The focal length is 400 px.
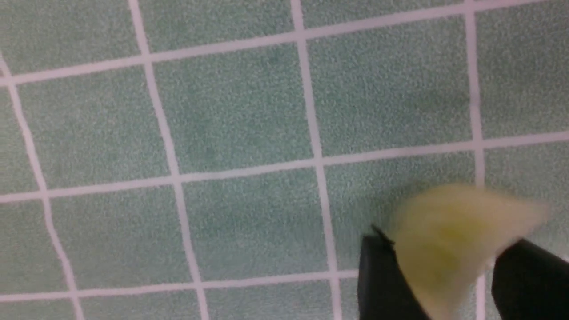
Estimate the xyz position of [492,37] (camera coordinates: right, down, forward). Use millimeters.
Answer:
(60, -38, 118)

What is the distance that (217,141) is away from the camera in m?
0.13

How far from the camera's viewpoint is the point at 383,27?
4.75 inches

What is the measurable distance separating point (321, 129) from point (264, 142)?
0.064ft

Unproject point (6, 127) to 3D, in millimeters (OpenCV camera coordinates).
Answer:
(-98, -13, 140)

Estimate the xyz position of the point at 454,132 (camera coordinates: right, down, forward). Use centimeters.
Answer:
(5.2, -1.0, 12.7)

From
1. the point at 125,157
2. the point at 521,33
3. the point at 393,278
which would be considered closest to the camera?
the point at 393,278

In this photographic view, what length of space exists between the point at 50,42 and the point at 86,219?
62mm

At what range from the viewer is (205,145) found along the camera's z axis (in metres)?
0.14

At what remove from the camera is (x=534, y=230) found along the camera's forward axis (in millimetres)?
132

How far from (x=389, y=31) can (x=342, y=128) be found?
0.106 ft

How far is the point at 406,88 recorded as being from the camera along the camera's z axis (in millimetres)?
124

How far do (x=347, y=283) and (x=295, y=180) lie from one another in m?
0.04

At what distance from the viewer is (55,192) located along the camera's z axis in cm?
14.5

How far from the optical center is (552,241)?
0.435 ft

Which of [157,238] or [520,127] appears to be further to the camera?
[157,238]

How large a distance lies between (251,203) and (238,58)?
4.9cm

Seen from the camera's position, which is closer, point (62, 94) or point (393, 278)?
point (393, 278)

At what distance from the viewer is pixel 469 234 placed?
0.388 ft

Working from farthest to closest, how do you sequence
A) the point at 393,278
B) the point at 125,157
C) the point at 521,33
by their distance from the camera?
the point at 125,157 → the point at 521,33 → the point at 393,278

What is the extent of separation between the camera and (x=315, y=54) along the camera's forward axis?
4.89 inches
